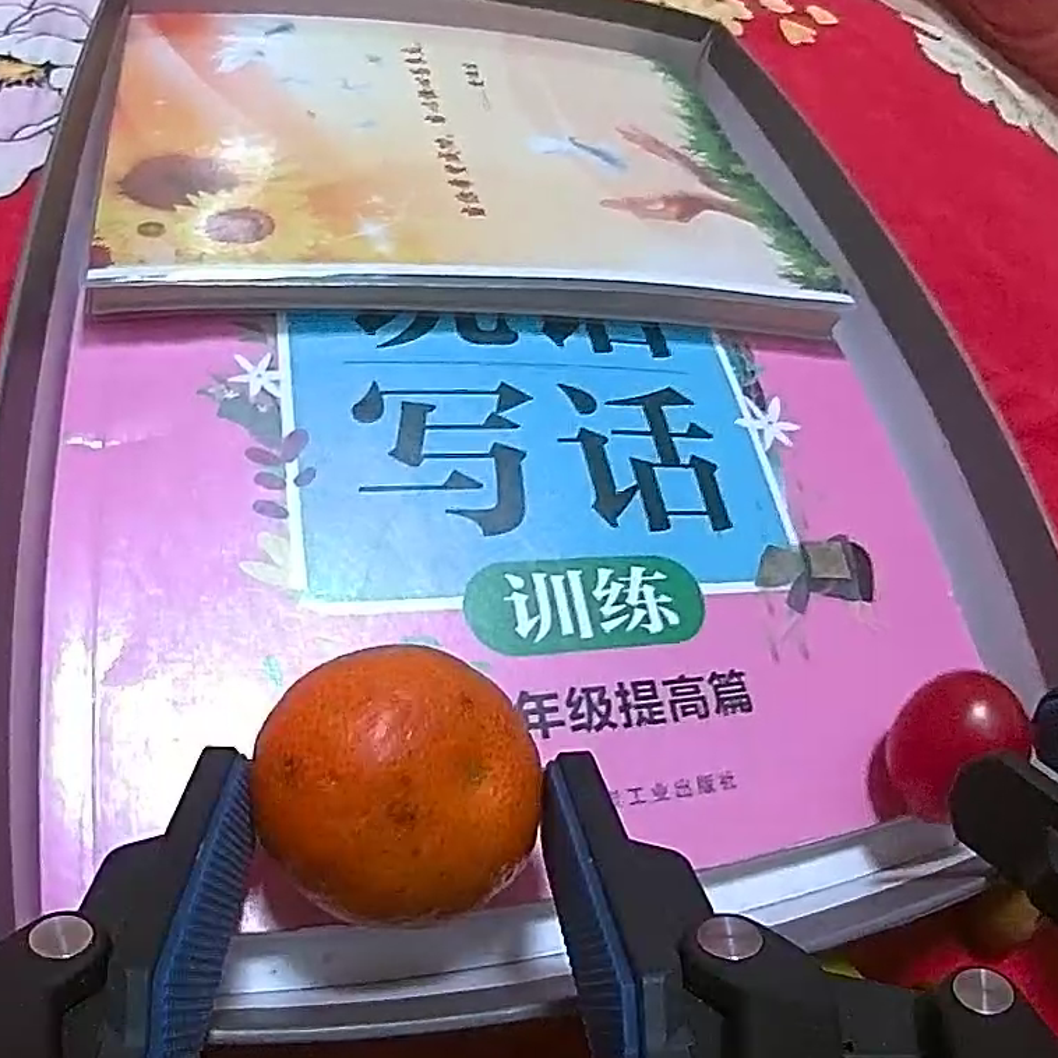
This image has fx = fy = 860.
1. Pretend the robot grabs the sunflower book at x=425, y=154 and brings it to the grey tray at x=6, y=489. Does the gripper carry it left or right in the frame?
Left.
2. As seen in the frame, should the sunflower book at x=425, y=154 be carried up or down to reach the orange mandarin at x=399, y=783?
Down.
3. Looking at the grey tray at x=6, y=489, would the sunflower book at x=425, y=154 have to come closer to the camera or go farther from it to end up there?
Closer.
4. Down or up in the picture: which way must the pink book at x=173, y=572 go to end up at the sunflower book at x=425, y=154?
Up.
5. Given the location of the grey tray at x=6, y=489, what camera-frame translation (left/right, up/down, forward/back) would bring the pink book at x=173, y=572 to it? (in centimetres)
Left 2.4 cm, up 1.4 cm, back 2.3 cm.
